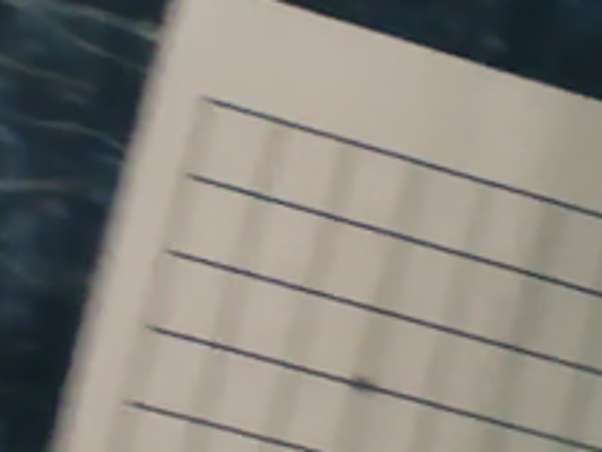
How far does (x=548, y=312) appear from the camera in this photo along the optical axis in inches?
16.33

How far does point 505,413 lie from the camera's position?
412 millimetres

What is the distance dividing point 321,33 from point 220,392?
0.374 ft

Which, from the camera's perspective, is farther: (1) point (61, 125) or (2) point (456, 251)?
(2) point (456, 251)

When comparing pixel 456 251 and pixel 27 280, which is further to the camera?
pixel 456 251

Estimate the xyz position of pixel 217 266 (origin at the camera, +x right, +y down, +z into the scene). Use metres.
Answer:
(-0.025, 0.012, 0.394)

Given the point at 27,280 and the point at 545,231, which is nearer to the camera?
the point at 27,280

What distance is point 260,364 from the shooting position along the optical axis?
39.7 cm

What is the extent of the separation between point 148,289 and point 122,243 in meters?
0.016

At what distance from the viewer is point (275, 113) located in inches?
15.62

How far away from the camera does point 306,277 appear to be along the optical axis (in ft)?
1.309

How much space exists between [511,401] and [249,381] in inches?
3.28

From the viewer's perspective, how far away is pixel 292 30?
1.304 ft

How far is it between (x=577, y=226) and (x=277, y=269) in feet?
0.316

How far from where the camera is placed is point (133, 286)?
389mm

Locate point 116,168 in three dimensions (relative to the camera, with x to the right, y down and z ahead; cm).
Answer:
(-5.5, -1.7, 38.7)

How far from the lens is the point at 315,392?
0.400 m

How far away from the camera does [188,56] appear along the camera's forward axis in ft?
1.284

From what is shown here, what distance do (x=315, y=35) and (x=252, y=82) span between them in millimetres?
24

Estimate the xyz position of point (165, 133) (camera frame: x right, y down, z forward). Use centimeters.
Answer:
(-4.1, -2.8, 39.0)

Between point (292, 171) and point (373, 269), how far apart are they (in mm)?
39
